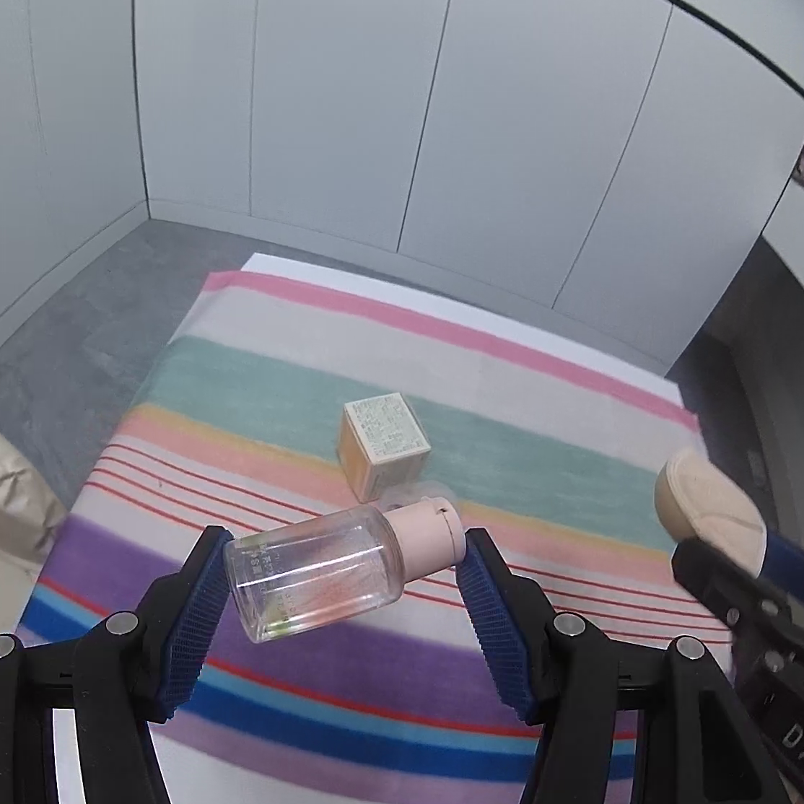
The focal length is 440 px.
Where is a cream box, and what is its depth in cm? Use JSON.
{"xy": [385, 438], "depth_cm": 28.1}
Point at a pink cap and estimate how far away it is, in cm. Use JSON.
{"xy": [428, 538], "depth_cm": 10.7}
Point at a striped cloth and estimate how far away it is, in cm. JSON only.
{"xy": [273, 369], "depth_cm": 37.3}
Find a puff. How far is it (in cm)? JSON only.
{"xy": [702, 499], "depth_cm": 12.2}
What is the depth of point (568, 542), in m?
0.305
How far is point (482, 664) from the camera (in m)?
0.246
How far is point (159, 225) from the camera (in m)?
1.334
